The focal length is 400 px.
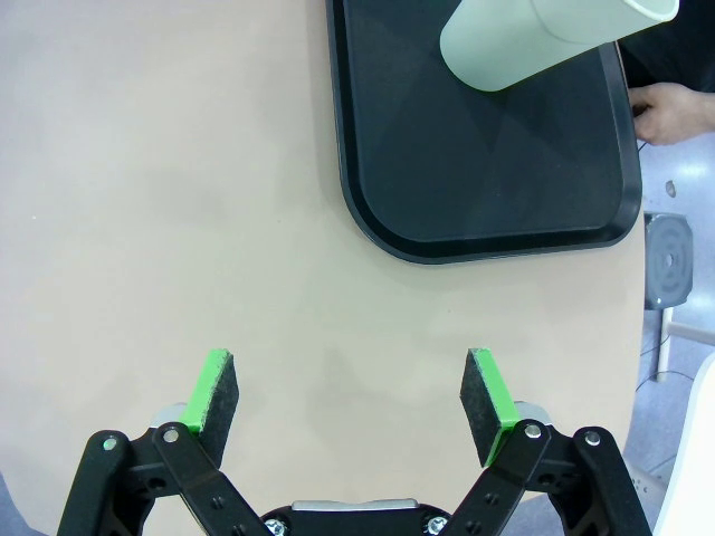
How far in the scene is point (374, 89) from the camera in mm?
258

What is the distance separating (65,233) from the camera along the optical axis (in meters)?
0.23

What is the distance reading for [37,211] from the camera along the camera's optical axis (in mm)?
225

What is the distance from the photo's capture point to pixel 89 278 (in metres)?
0.24

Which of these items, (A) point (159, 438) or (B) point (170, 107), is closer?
(A) point (159, 438)

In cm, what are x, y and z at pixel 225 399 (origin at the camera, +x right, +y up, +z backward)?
(-4.2, -3.8, -12.0)

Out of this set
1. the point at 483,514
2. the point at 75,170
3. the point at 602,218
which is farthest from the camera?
the point at 602,218

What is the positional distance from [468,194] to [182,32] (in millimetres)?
239

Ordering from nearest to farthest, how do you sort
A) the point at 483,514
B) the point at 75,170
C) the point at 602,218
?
the point at 483,514 → the point at 75,170 → the point at 602,218

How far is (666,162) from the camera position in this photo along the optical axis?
1320 mm

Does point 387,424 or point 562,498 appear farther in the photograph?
point 387,424

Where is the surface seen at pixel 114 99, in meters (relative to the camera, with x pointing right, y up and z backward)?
(-0.173, 0.127, -0.229)

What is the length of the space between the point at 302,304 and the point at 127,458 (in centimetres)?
18.8

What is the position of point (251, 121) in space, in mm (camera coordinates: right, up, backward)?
(-71, 105, -249)

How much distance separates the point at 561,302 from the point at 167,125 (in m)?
0.33

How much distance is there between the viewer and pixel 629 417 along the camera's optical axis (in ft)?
1.08

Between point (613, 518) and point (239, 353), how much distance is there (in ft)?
0.79

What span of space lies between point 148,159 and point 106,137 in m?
0.04

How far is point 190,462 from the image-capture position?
0.08 m

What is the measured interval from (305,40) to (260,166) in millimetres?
98

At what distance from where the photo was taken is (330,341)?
0.27 m

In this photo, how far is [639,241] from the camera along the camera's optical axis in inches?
12.29

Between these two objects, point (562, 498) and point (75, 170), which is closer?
point (562, 498)
